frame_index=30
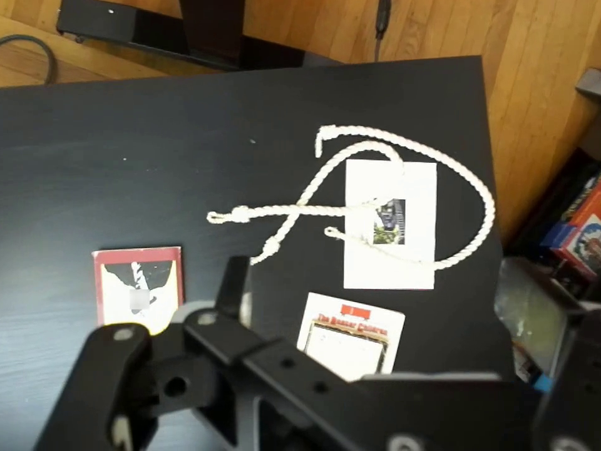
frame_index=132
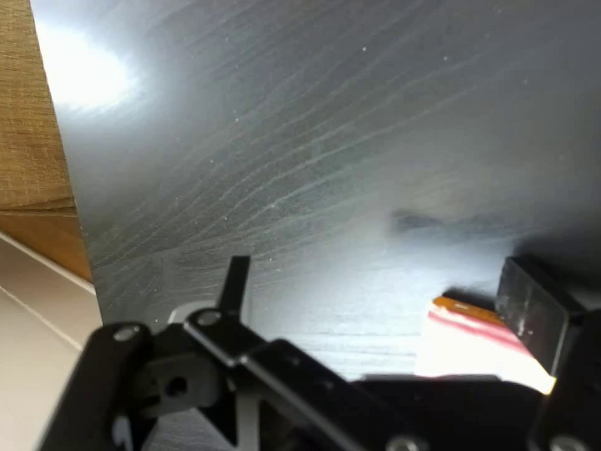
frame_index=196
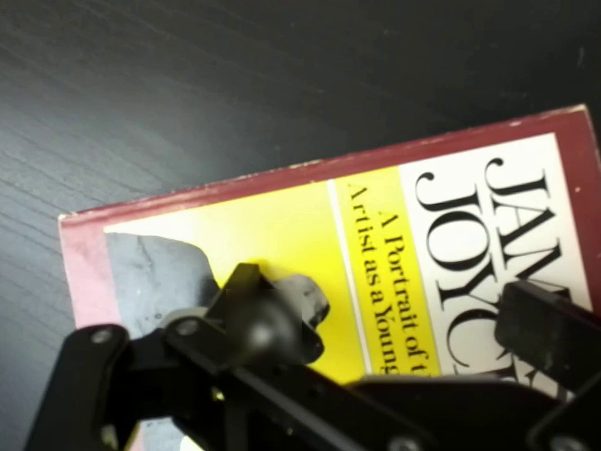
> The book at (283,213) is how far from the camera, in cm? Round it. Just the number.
15
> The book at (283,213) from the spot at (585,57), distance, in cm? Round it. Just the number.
12
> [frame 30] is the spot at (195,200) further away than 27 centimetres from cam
Yes.
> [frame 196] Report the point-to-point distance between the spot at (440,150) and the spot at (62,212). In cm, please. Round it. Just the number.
14
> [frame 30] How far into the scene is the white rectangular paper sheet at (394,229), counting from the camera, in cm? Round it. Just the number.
64
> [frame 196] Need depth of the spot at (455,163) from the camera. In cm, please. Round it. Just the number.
15
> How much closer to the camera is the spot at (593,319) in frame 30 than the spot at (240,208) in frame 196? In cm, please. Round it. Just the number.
3
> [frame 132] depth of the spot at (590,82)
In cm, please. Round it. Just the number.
14
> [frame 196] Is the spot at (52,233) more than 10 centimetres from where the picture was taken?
Yes.
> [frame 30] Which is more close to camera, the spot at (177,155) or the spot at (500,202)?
spot at (177,155)
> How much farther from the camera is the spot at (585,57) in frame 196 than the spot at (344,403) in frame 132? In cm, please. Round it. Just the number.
8
